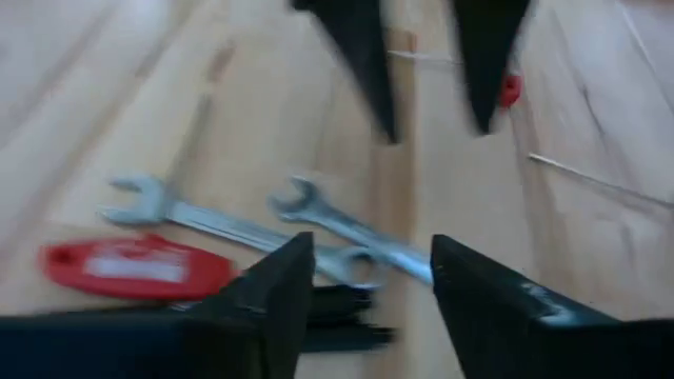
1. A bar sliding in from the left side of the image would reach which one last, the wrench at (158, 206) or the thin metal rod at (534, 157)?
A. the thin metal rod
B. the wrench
A
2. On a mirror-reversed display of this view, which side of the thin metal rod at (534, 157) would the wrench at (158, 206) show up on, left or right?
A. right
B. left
A
